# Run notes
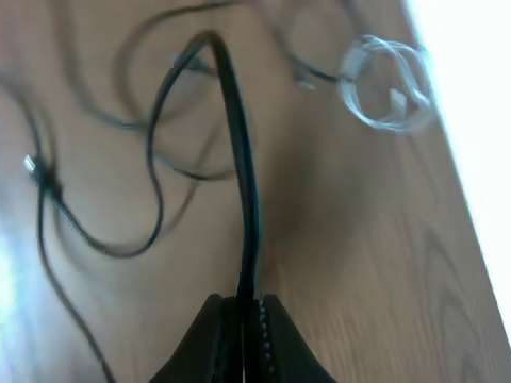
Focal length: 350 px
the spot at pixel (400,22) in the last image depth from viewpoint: 53 cm
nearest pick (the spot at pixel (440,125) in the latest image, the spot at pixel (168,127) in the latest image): The spot at pixel (168,127) in the latest image
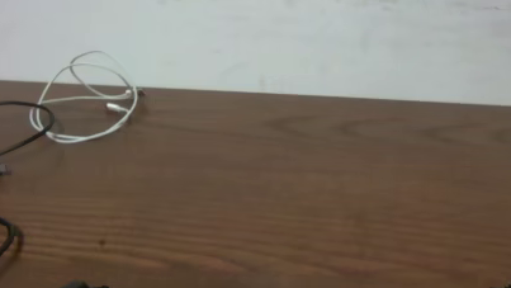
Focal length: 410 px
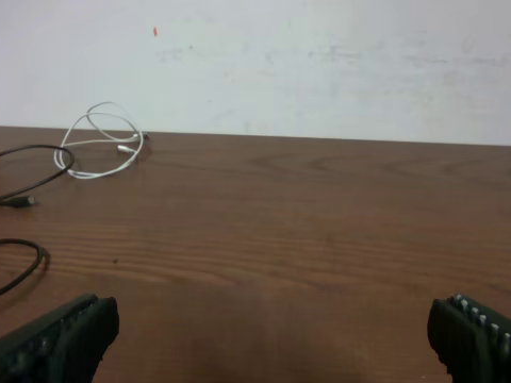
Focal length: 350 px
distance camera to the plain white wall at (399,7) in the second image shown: 54 cm
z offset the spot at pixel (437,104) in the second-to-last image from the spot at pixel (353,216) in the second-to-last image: 22 cm
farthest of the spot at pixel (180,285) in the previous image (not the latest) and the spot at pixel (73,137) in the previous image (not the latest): The spot at pixel (73,137) in the previous image (not the latest)
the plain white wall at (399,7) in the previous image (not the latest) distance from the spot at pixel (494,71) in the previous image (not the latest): 17 cm
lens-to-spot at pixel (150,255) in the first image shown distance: 35 cm
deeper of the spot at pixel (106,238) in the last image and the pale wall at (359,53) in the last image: The pale wall at (359,53) in the last image
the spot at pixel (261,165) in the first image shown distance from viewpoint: 41 cm
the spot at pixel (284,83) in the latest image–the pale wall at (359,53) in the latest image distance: 13 cm
